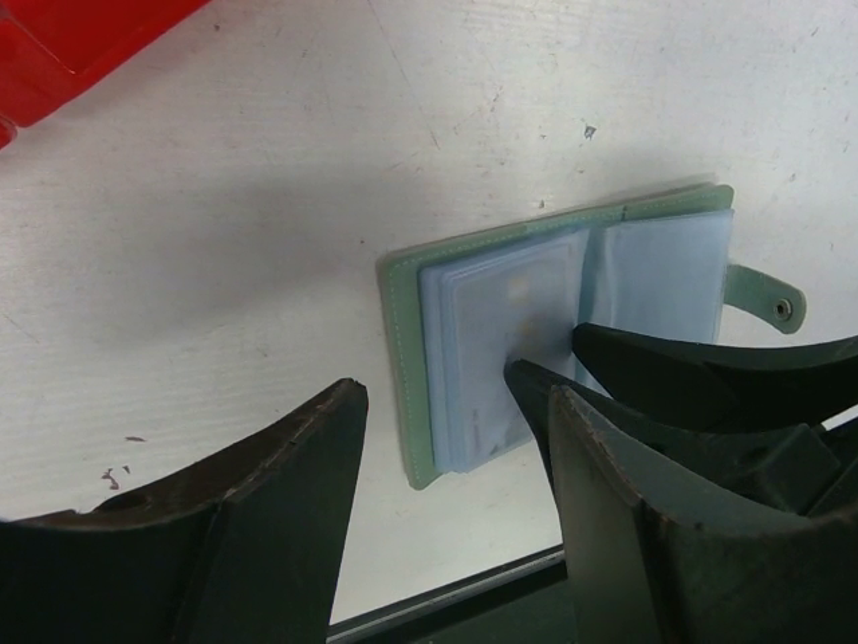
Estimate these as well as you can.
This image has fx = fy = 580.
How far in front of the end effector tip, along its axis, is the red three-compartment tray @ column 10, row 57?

Something like 1.5 centimetres.

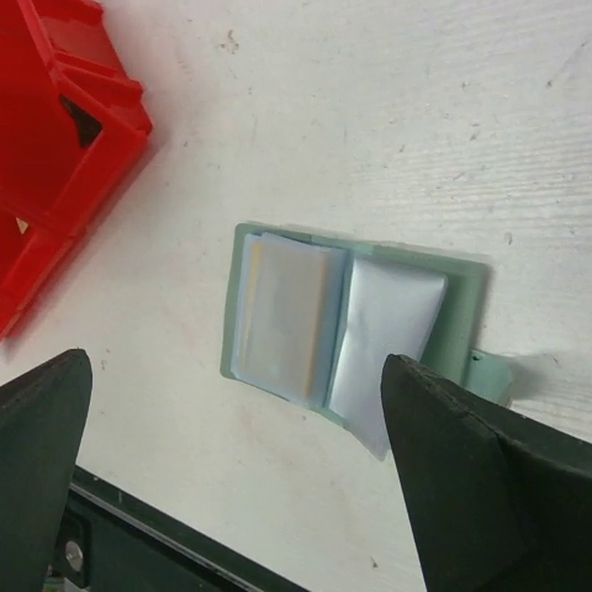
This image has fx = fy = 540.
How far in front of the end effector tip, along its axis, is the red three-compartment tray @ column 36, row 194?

Something like 25.9 centimetres.

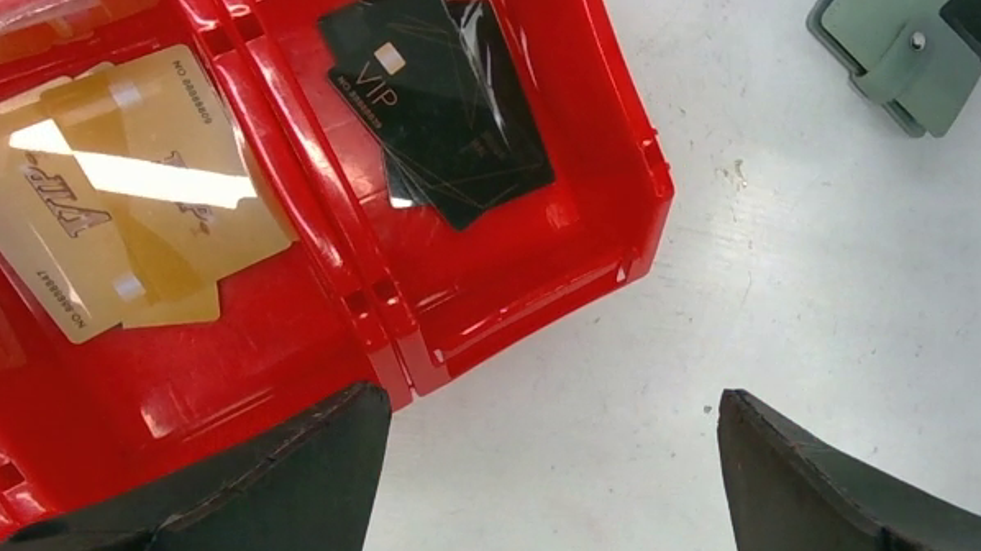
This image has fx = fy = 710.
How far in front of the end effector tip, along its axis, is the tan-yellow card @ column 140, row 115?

Something like 14.8 centimetres.

